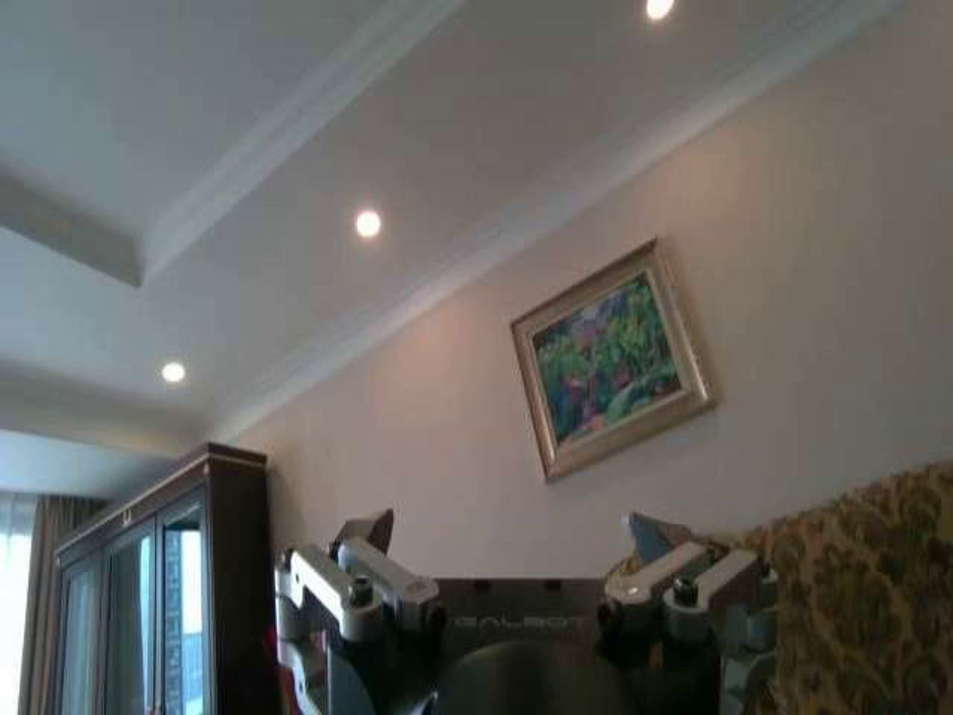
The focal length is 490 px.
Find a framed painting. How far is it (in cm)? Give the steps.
Pixel: (611, 359)
Edge pixels: (527, 395), (688, 321)
Apparent size = sqrt((688 - 527)**2 + (395 - 321)**2) = 177 px
Physical size ~ 78.2 cm
Distance = focal length * physical size / apparent size = 490 * 78.2 / 177 = 216.5 cm
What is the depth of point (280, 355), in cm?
317.0
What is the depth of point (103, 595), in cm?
304.5
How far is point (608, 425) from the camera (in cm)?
223.5
